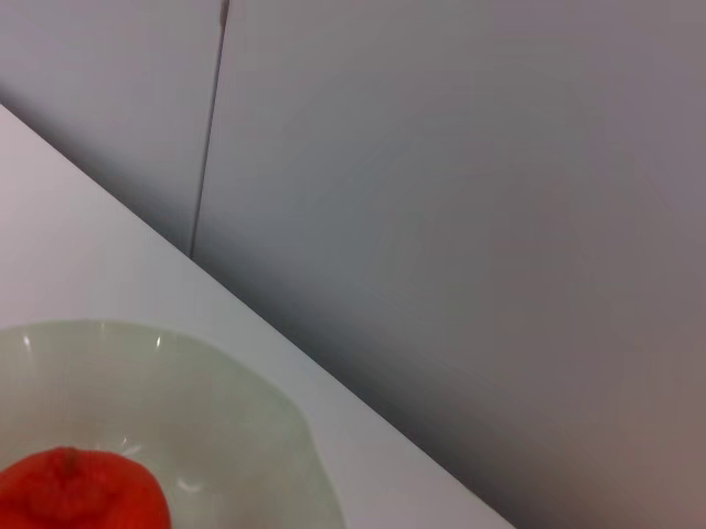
From the camera's viewpoint, the closer of the spot at x=340, y=292 and the spot at x=74, y=324 is the spot at x=74, y=324.
The spot at x=307, y=460 lies at roughly 0.322 m from the camera.
The straight-line distance between the spot at x=340, y=292 and the spot at x=327, y=20 is 0.176 m.
The distance of the spot at x=307, y=460 from the spot at x=481, y=64 is about 0.215 m.
From the lens, the spot at x=327, y=20 is about 0.385 m away.
The distance separating the spot at x=74, y=324 and the spot at x=357, y=482 is roughly 0.176 m.
The spot at x=481, y=64 appears at a camera distance of 0.341 m.
